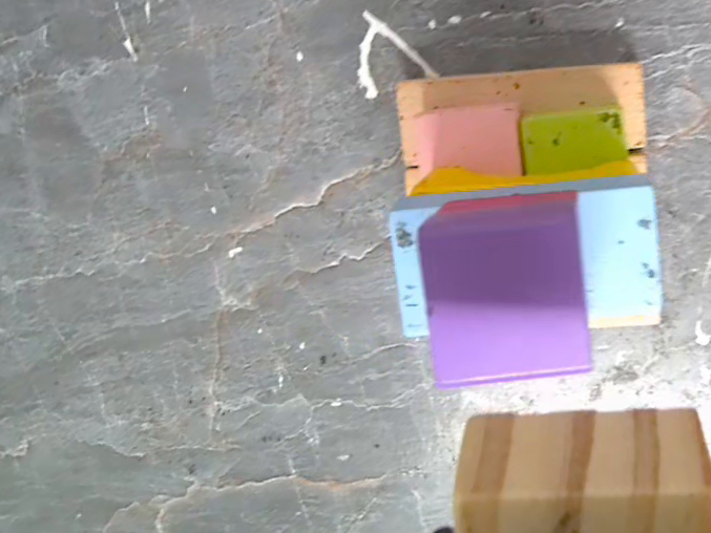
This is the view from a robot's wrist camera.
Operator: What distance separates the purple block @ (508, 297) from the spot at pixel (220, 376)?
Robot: Approx. 17 centimeters.
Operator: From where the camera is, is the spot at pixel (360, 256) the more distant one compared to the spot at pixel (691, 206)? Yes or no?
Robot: Yes.
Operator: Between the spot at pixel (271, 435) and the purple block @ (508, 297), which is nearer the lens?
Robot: The purple block @ (508, 297).
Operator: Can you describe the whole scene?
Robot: Several coloured blocks are stacked and grouped together on a grey, stone-like surface with pale cracks. A purple block sits on top of a light blue one, with pink, green, yellow and plain wooden pieces beside or beneath them. A striped wooden piece is at the bottom right edge of the view.
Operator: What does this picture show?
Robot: It shows a stack of colourful blocks on a cracked grey surface, seen from above, with a striped wooden piece near the bottom edge.
